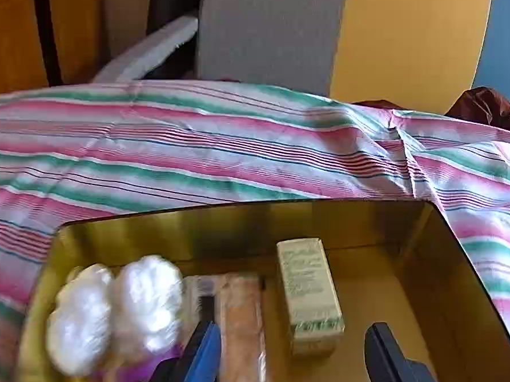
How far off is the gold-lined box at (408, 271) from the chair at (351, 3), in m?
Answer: Around 0.764 metres.
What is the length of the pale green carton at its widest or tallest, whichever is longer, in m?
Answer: I'd guess 0.078 metres.
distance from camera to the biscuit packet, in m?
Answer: Around 0.197 metres.
